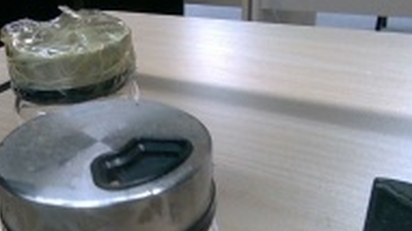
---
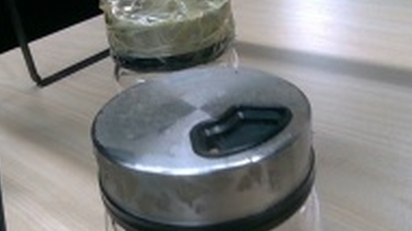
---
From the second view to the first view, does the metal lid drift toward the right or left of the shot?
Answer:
left
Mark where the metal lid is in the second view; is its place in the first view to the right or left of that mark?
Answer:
left
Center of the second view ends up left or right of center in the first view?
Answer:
left
